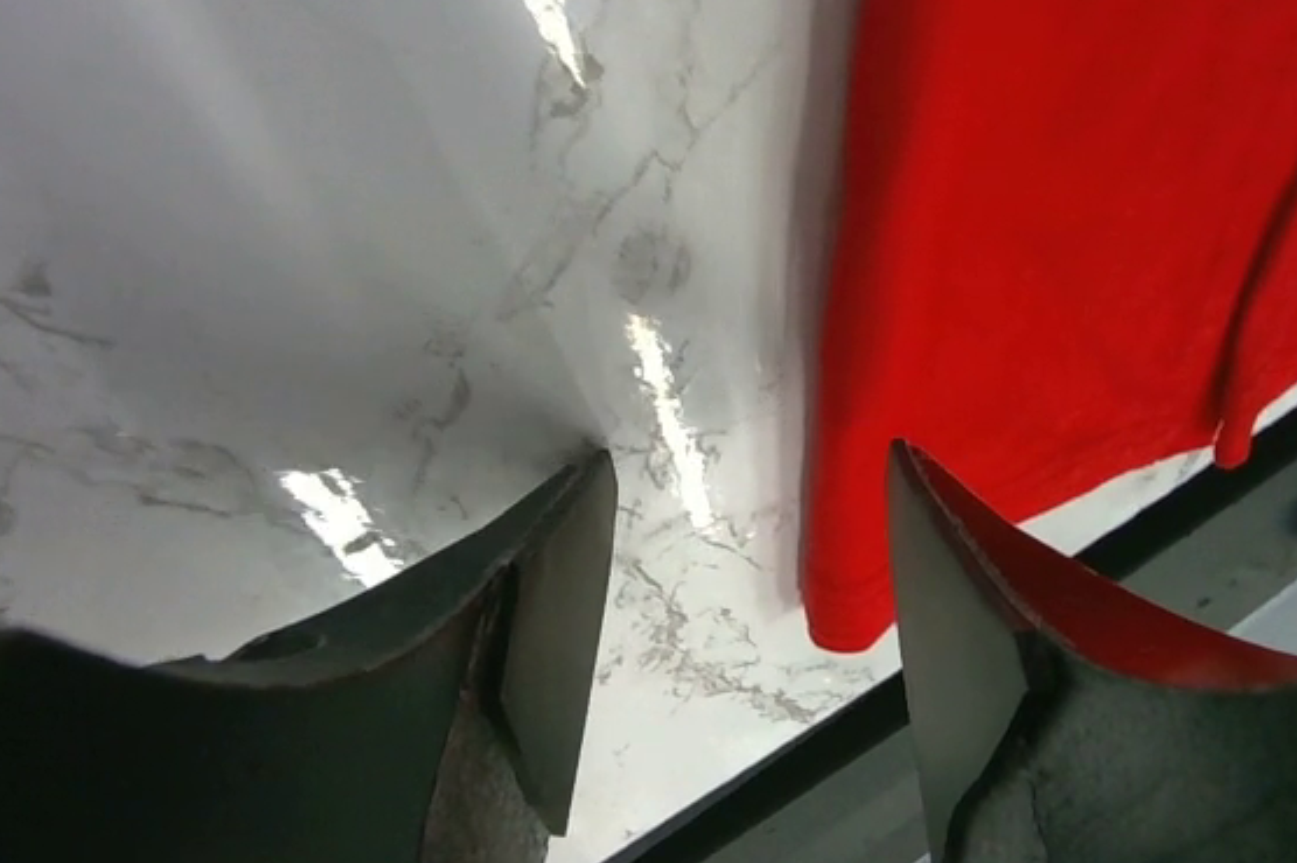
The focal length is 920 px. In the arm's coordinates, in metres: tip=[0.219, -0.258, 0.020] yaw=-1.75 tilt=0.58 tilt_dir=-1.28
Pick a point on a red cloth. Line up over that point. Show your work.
Red cloth: pixel (1167, 164)
Going straight down, the gripper lands at: (704, 424)
Offset right in the picture ≈ 0.102 m
Offset up in the picture ≈ 0.027 m
Picture right, in the arm's axes = (cos(yaw), sin(yaw)) = (cos(-1.75), sin(-1.75)) = (-0.178, -0.984)
Picture up, in the arm's axes = (-sin(yaw), cos(yaw)) = (0.984, -0.178)
Move = offset right × picture right + offset up × picture up = 0.102 × (-0.178, -0.984) + 0.027 × (0.984, -0.178) = (0.008, -0.105) m
Goal = tip + move = (0.219, -0.258) + (0.008, -0.105) = (0.227, -0.363) m
Distance to move = √(0.008² + (-0.105)²) = 0.105 m
Lined up before moving (within 0.02 m)? 0.105 ≥ 0.02, so no
